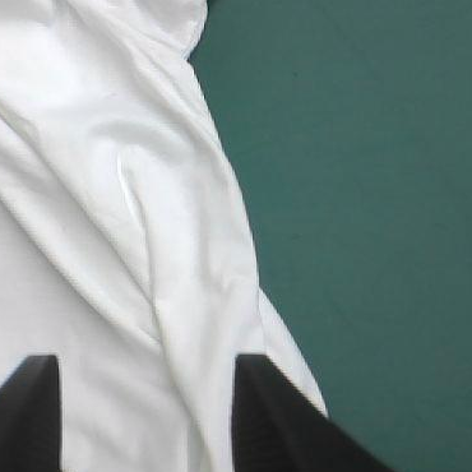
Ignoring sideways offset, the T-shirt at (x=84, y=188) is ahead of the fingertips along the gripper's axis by 22.2cm.
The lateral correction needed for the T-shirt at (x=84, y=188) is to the left.
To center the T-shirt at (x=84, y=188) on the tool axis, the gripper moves 3.1cm left and 2.5cm down.
